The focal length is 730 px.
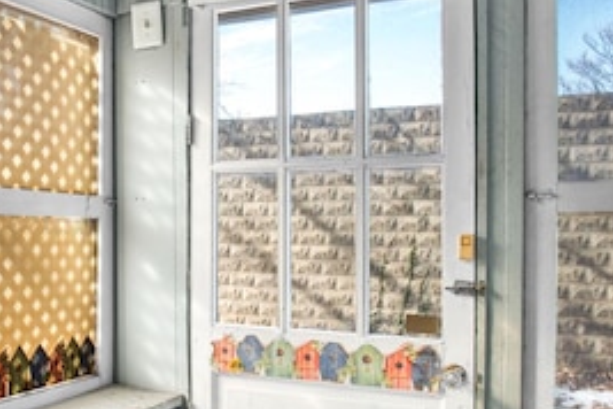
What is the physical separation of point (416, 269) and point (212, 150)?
2.37 feet

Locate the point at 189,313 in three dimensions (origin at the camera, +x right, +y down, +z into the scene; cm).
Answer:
(-39, 36, 237)

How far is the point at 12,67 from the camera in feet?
6.72

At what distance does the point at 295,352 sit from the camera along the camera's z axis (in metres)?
2.26

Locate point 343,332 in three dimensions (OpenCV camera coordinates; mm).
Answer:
(95, 377, 2222)

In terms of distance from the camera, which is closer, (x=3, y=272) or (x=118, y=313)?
(x=3, y=272)

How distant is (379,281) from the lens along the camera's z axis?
2.20 m

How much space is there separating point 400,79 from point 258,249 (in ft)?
2.13

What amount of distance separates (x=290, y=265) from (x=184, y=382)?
54cm

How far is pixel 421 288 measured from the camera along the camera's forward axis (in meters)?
2.17

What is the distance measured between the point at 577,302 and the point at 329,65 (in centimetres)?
92

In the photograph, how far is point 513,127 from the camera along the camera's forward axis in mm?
2112

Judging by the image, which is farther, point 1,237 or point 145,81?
point 145,81

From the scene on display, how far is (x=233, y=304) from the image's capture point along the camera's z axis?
2.34m

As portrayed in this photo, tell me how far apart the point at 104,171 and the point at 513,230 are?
127 cm

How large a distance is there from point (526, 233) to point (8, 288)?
1.44 m

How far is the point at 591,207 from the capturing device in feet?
6.80

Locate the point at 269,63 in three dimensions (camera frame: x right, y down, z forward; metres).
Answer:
(-0.12, -0.44, 2.33)

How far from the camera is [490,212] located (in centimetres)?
212

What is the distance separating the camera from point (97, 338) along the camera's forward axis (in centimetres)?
239
